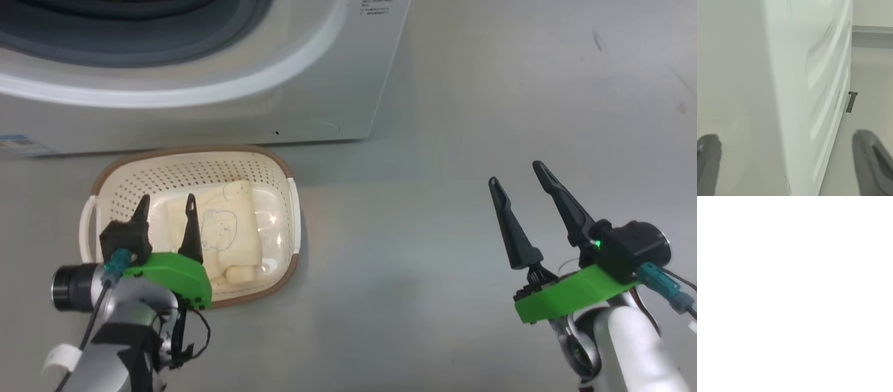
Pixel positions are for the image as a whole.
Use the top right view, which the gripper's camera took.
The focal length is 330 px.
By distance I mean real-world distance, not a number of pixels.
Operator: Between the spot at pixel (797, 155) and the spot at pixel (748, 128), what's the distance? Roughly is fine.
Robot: ~0.08m
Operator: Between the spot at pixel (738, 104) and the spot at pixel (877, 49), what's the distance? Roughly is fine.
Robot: ~0.66m
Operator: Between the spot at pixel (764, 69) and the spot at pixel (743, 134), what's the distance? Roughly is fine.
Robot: ~0.10m
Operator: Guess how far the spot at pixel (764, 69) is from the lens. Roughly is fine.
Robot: Approximately 0.29m.
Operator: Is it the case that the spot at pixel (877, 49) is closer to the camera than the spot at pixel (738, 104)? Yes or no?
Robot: No
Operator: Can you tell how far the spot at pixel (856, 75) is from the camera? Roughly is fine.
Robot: Roughly 0.83m from the viewpoint.
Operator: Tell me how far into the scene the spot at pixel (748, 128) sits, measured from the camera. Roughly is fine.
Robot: I'd say 0.35m.
